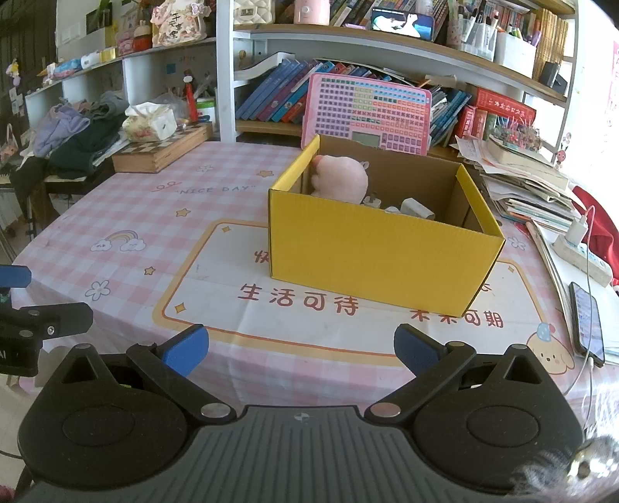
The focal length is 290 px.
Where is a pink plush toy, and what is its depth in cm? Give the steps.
Position in the image: (340, 178)
Edges: (312, 177), (367, 181)
Apparent size = √((367 - 312)² + (181 - 177)²) = 55 px
Real size ≈ 7.9 cm
Distance = focal length · real size / apparent size = 290 · 7.9 / 55 = 41.7 cm
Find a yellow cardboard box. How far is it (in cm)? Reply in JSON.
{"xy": [355, 250], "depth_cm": 29.0}
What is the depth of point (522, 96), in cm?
67.4
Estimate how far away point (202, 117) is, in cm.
77.6
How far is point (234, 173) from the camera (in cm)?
58.5
